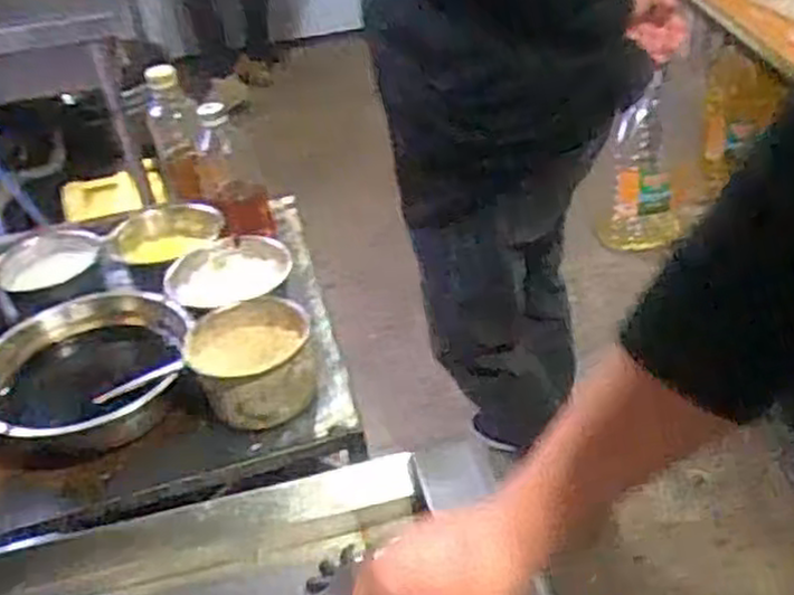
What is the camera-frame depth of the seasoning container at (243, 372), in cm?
83.6
